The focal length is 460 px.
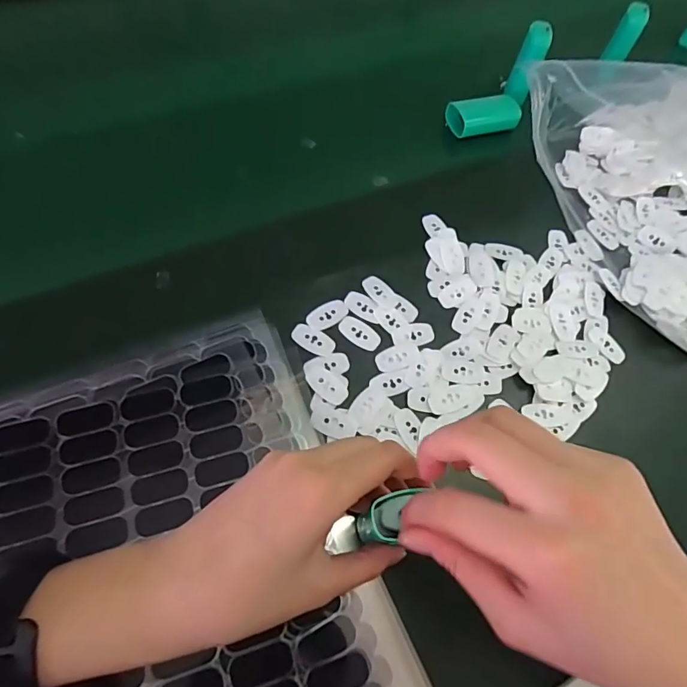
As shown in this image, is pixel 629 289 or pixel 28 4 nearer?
pixel 629 289

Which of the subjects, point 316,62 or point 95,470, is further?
point 316,62

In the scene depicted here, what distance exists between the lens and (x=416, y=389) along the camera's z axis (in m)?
0.312

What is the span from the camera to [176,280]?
12.82 inches

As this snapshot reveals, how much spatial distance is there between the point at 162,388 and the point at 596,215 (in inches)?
14.59

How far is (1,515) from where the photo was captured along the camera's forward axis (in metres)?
0.244

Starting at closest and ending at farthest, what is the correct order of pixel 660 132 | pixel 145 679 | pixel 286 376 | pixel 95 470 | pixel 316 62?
pixel 145 679, pixel 95 470, pixel 286 376, pixel 660 132, pixel 316 62

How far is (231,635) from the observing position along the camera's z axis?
18.1 centimetres

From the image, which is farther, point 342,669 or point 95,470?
point 95,470

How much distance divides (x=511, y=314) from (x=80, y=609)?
0.308 m

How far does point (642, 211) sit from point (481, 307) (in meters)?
0.186

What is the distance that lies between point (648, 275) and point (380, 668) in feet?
1.070

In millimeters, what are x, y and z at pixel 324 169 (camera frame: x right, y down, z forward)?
(-17, -151, 403)

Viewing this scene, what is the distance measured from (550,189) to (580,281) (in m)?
0.090

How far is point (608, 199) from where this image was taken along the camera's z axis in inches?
15.73

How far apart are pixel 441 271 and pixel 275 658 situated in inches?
10.57

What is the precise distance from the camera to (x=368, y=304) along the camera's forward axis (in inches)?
13.13

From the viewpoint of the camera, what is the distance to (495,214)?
38.6cm

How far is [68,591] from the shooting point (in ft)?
0.619

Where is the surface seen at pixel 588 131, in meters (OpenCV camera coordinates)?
(0.227, -0.196, 0.427)

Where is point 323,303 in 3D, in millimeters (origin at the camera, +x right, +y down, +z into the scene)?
(-14, -28, 330)

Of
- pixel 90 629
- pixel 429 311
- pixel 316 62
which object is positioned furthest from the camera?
pixel 316 62

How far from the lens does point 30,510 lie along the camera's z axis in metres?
0.244
